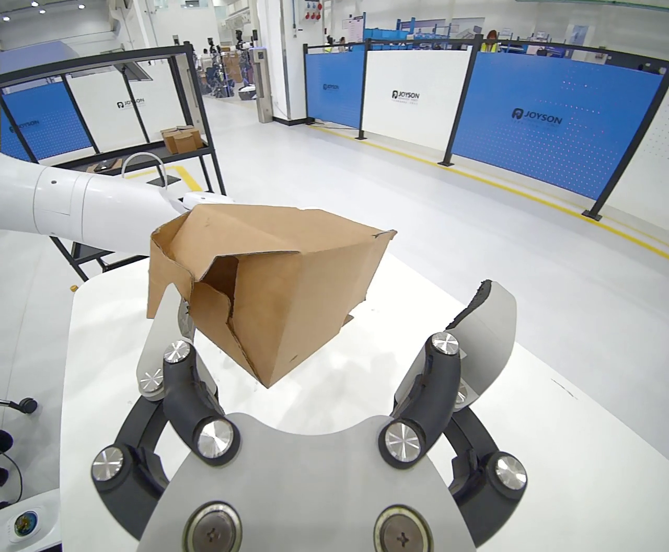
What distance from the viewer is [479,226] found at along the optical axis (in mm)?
1752

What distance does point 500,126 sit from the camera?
2.163 meters

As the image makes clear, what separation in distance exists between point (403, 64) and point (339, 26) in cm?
205.3

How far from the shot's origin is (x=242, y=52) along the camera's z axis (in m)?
3.940

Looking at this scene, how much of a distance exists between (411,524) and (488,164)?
3191 mm

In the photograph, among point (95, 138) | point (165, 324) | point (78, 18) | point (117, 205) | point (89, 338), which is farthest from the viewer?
point (78, 18)

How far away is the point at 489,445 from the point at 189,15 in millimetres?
5771

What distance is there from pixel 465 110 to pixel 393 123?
3.073 ft

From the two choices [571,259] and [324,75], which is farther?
[324,75]

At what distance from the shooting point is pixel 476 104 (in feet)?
7.392

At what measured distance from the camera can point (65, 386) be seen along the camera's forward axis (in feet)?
1.112

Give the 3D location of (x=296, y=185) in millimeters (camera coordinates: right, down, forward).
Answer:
(-213, -790, 2369)

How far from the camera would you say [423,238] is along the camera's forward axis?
1672mm

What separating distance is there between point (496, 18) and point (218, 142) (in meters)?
3.896

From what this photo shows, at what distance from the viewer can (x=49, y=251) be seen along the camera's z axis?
1.653 metres

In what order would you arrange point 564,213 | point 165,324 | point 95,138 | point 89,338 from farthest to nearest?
point 95,138 > point 564,213 > point 89,338 > point 165,324

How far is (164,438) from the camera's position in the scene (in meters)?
0.291

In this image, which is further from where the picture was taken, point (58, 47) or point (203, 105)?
point (58, 47)

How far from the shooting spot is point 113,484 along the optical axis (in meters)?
0.059

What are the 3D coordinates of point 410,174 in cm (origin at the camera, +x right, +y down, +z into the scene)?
(92.9, -96.1, 250.9)

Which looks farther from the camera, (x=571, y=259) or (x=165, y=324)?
(x=571, y=259)

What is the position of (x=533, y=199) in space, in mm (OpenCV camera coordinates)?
(1863, -601, 2030)

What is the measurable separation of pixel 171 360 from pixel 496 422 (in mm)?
366
